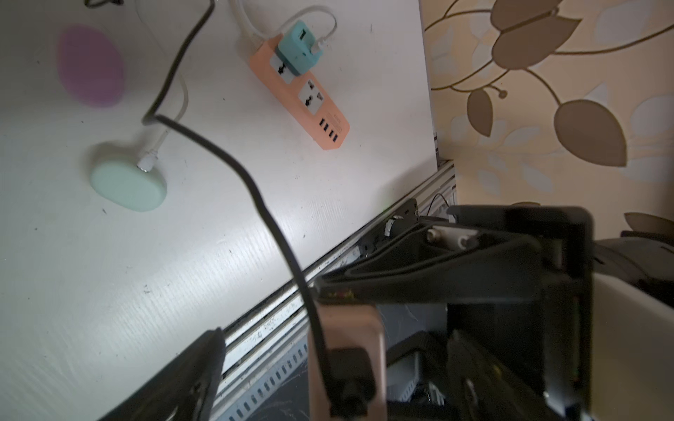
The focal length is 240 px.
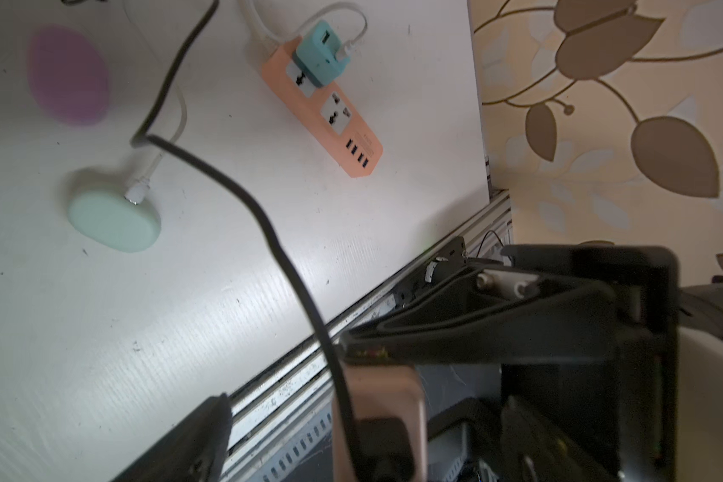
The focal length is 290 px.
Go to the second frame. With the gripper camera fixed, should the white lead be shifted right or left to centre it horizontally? right
